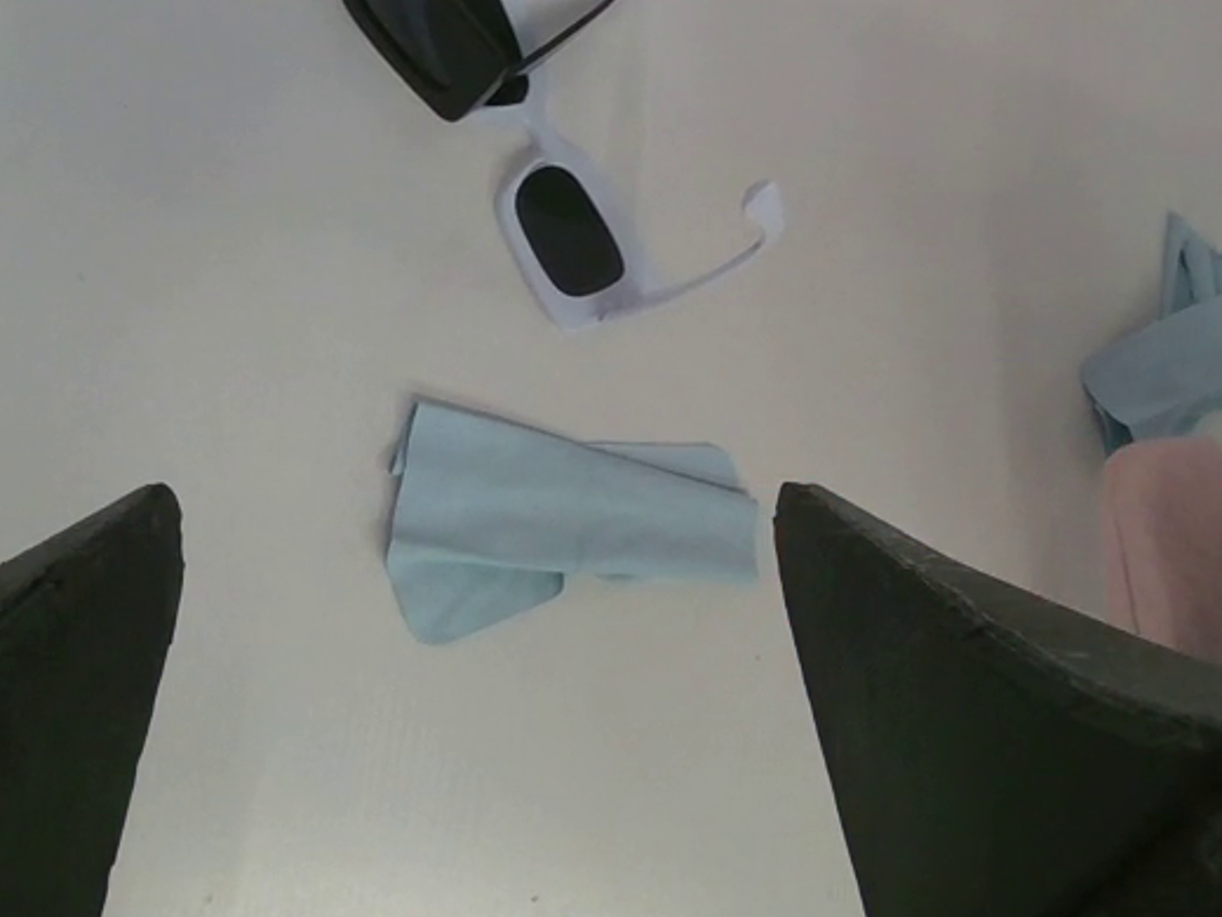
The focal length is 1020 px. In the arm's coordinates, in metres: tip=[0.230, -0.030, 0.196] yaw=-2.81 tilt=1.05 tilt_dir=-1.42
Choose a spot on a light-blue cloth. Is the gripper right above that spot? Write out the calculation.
Light-blue cloth: pixel (529, 509)
Spot straight below the gripper: (303, 522)
Gap right in the picture ~ 0.078 m
Gap up in the picture ~ 0.005 m
Picture right, in the arm's axes = (cos(yaw), sin(yaw)) = (cos(-2.81), sin(-2.81)) = (-0.946, -0.326)
Picture up, in the arm's axes = (-sin(yaw), cos(yaw)) = (0.326, -0.946)
Move = gap right * picture right + gap up * picture up = 0.078 * (-0.946, -0.326) + 0.005 * (0.326, -0.946) = (-0.072, -0.030) m
New position = tip + move = (0.230, -0.030) + (-0.072, -0.030) = (0.158, -0.060) m
Length of the move = sqrt((-0.072)**2 + (-0.030)**2) = 0.078 m
Lined up (within 0.02 m)? 0.078 >= 0.02, so no
